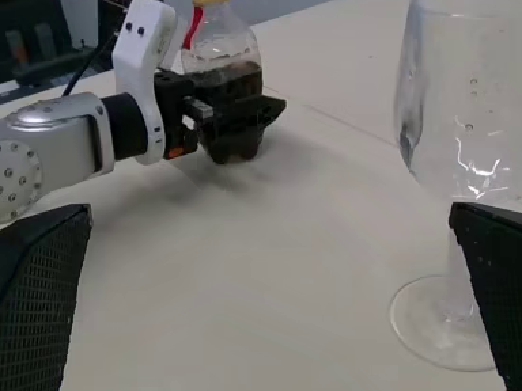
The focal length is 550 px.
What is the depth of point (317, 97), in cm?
55.9
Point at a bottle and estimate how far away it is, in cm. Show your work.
Position in the image: (219, 54)
Edges: (189, 77), (259, 61)
Size in pixels = √((259 - 189)² + (77 - 61)²) = 72 px
Actual size ≈ 5.6 cm
Depth = focal length · actual size / size in pixels = 550 · 5.6 / 72 = 42.8 cm
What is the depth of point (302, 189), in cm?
41.7
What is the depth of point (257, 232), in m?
0.38
